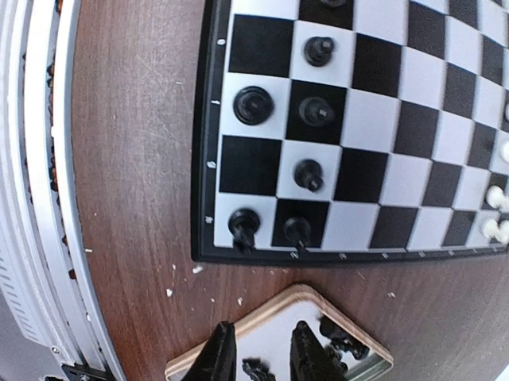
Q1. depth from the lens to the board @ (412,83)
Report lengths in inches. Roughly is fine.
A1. About 5 in from the camera.

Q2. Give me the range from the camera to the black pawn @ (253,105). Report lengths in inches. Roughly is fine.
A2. 5 in or so.

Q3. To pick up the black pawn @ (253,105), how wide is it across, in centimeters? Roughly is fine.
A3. Just about 2 cm.

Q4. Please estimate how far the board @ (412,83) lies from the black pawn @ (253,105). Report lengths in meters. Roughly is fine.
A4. Just about 0.09 m.

